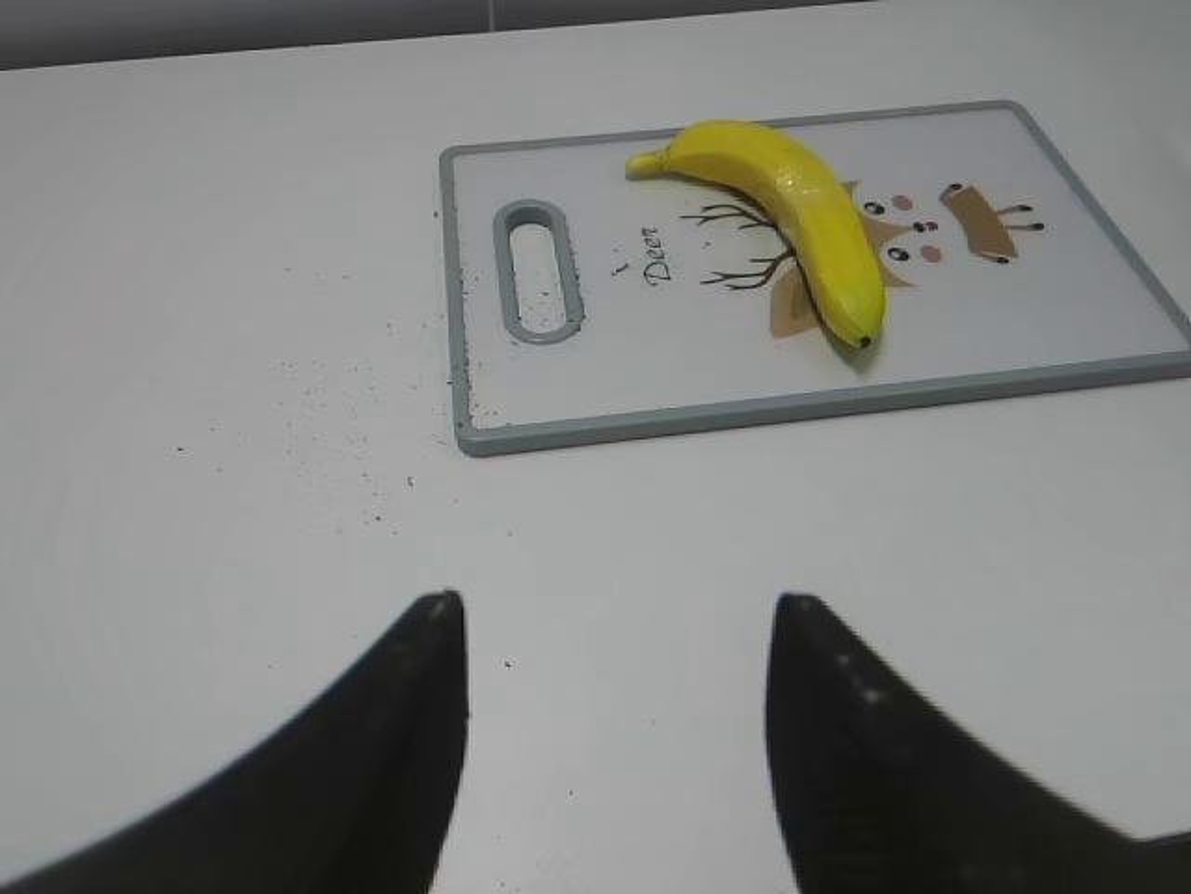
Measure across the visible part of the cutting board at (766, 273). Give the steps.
Real size ≈ 35.2 cm
Edge pixels: (449, 303), (1124, 241)
Apparent size = √((1124 - 449)² + (303 - 241)²) = 678 px
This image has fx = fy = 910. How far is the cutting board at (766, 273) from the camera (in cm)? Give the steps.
Distance = focal length · real size / apparent size = 910 · 35.2 / 678 = 47.2 cm
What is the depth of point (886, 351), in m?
0.437
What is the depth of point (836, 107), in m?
0.570
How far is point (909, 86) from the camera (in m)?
0.581
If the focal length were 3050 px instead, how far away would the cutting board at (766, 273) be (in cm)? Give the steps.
Distance = focal length · real size / apparent size = 3050 · 35.2 / 678 = 158.3 cm
